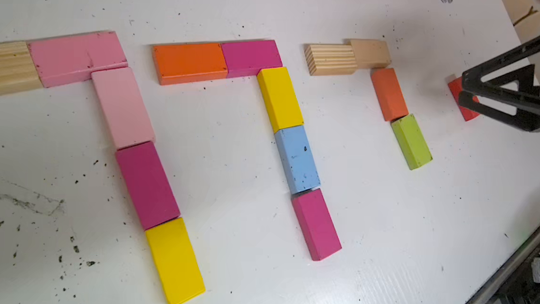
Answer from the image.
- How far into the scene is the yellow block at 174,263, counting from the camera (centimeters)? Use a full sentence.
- Seen from the camera, the yellow block at 174,263 lies at a depth of 24.2 cm.
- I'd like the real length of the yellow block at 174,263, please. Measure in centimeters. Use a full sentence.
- Based on the photo, the length of the yellow block at 174,263 is estimated at 5.8 cm.
